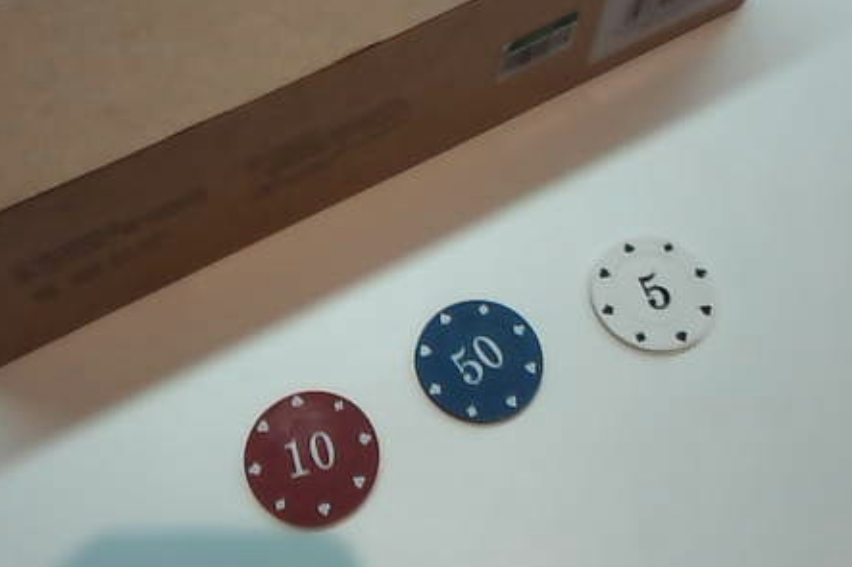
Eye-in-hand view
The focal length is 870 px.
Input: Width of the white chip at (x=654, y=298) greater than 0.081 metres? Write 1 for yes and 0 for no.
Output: 0
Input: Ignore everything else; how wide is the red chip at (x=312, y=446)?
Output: 0.04 metres
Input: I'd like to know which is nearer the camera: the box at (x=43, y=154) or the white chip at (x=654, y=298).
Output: the box
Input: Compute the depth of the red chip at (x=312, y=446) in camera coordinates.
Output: 0.25 metres
